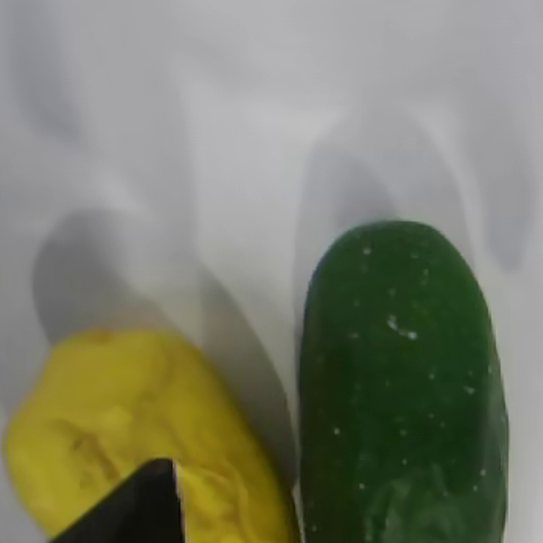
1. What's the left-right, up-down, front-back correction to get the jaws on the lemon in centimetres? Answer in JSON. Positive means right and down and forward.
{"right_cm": -2.8, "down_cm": 1.9, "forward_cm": 1.9}
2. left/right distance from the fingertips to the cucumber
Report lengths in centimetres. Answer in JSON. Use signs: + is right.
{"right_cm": 0.4}
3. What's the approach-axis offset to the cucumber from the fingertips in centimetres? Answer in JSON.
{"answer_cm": 1.1}
